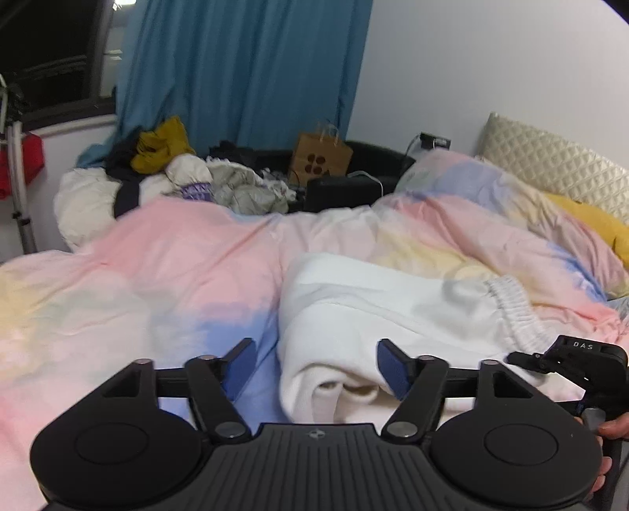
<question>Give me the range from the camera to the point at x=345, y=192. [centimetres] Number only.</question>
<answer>112.0</answer>
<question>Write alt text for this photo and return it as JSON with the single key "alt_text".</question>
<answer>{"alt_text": "A black two-jawed gripper in front of an unmade bed with a pastel duvet and a white cloth on it, with clothes and a blue curtain behind."}</answer>
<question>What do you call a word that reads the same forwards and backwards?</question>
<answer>A palindrome</answer>
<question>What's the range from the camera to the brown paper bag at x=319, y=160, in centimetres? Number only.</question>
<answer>151.7</answer>
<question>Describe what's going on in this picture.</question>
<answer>A black gripper is held over an unmade bed with a pastel, multicolored duvet and a white garment or cloth lying on top. Behind the bed are a pile of clothes, a brown bag and a blue curtain beside a dark window. Part of a person's hand shows at the right edge, next to a black handle.</answer>
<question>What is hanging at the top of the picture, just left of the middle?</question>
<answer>It is a blue curtain.</answer>
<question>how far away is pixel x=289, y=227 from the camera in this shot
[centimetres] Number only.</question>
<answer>55.4</answer>
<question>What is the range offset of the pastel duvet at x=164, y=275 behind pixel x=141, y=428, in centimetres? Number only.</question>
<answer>33.1</answer>
